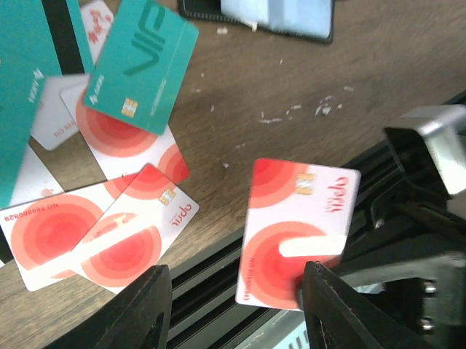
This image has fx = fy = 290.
Question: If a loop walks image rows from top to bottom, which of the teal card located at [135, 85] or the white-and-red card located at [300, 201] does it hit first?
Answer: the teal card

Question: Which way should the red circle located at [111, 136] slide to reach the farther side edge of the photo, left or right?
Answer: right

Question: Starting above the red circle, does the gripper need to move right in the image to reach the white-and-red card located at [300, 201]?
Answer: yes

Question: If you read the image row by row starting at the top edge, which of the red circle or the white-and-red card located at [300, 201] comes up first?
Answer: the red circle

Question: If someone accidentally deleted half the image and the teal card located at [135, 85] survived, which half went, left or right?
Answer: right

